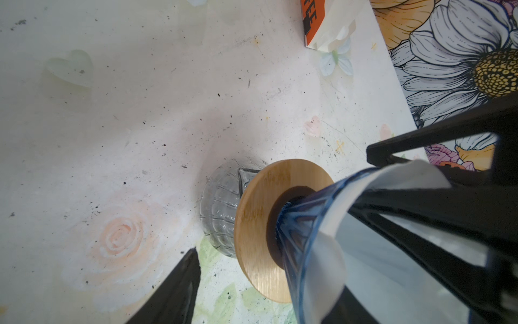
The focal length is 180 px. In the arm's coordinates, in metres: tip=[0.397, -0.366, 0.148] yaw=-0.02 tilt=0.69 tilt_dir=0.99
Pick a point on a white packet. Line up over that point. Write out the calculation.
White packet: at (322, 24)
Going straight down, the gripper lands at: (234, 243)
Gap right in the image ≈ 0.153 m
Gap up in the image ≈ 0.244 m
Image right, in the arm's axes = (cos(yaw), sin(yaw)) = (cos(-0.02), sin(-0.02)) = (1.000, -0.020)
Image up, in the arm's axes = (-sin(yaw), cos(yaw)) = (0.020, 1.000)
Move = gap right · image right + gap up · image up = 0.153 · (1.000, -0.020) + 0.244 · (0.020, 1.000) = (0.158, 0.241) m
Goal = tip + move = (0.397, -0.366) + (0.158, 0.241) = (0.555, -0.125) m
Length of the move = √(0.158² + 0.241²) = 0.288 m
Lined up before the move (within 0.02 m)? 0.288 ≥ 0.02, so no
